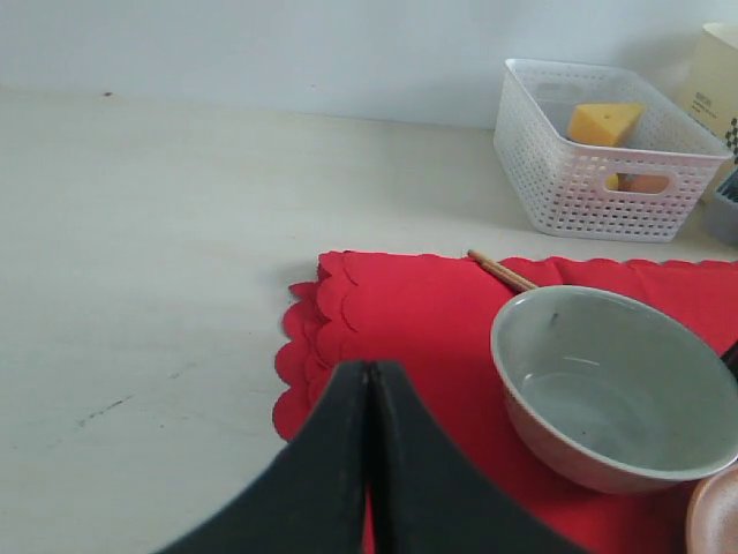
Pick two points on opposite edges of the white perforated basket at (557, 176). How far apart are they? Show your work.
Real size ≈ 22.4 cm
Opposite edges: (493, 143), (722, 162)
Size in the image = √((722 - 493)² + (162 - 143)²) = 230 px
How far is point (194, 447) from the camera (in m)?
0.297
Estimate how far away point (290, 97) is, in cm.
65.0
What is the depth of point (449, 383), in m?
0.341
